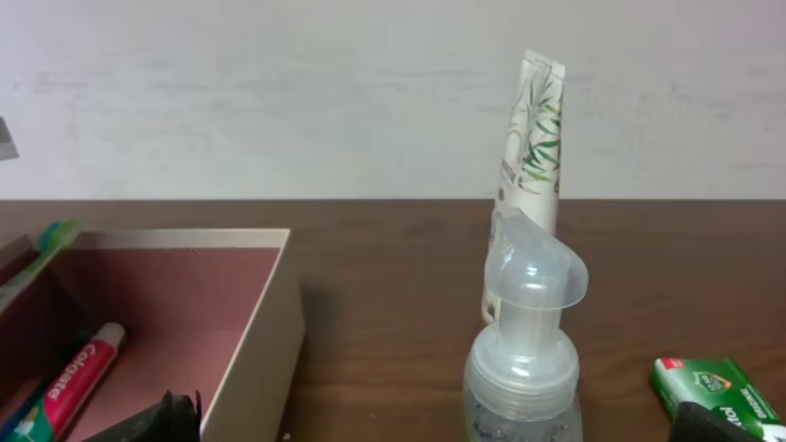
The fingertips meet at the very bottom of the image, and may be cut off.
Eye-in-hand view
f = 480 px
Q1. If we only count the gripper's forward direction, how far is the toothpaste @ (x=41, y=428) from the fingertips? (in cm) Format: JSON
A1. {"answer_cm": 14.2}

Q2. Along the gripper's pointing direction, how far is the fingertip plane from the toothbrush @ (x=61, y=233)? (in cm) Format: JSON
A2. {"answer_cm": 24.4}

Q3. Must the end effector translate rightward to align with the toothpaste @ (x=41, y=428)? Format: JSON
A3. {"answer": false}

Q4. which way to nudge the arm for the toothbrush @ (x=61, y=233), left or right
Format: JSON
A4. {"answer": "left"}

